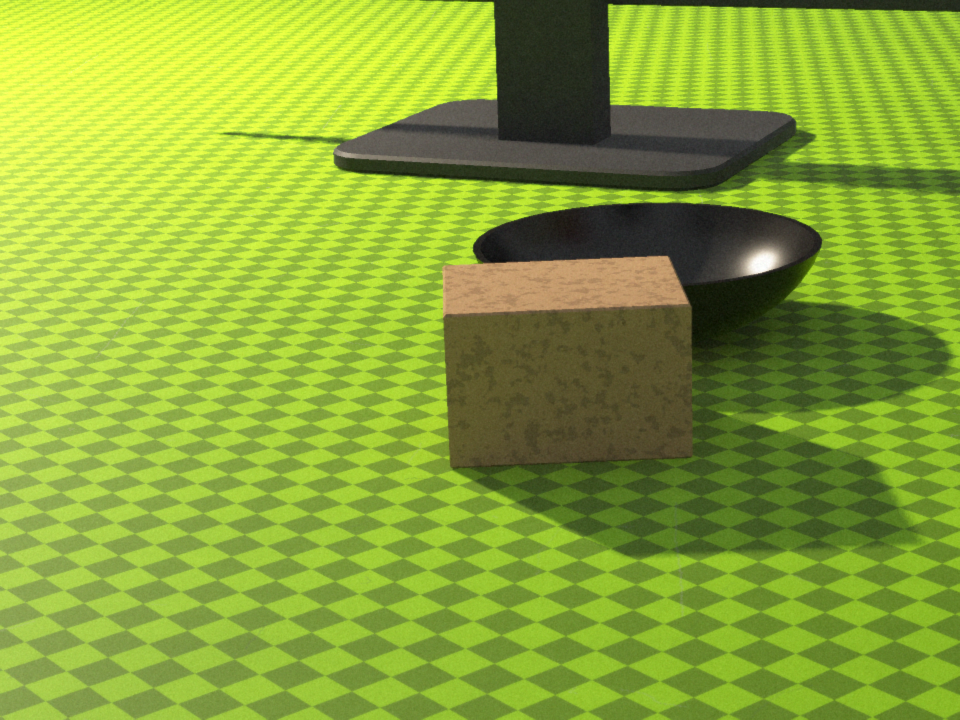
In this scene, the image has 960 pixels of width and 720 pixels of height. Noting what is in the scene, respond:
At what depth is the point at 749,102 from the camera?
1228 mm

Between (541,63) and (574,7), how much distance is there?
3.6 cm

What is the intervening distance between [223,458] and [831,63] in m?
0.798

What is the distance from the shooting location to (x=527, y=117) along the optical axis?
1084 millimetres

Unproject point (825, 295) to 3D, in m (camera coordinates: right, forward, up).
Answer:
(0.138, 0.814, 0.026)

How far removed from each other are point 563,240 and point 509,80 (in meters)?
0.277

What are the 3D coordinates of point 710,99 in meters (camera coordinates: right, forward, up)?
(0.141, 1.243, 0.159)

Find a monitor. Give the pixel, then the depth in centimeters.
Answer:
(573, 111), 107.2 centimeters

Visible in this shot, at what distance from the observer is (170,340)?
0.789 metres

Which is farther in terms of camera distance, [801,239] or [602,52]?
[602,52]

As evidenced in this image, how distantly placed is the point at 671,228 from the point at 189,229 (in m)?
0.256

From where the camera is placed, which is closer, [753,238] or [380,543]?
[380,543]

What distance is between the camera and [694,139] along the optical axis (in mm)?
1076

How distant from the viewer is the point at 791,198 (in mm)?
980

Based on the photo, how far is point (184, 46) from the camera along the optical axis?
1545 mm

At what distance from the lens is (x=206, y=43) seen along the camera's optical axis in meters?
1.556

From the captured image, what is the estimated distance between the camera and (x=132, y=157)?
3.740 ft
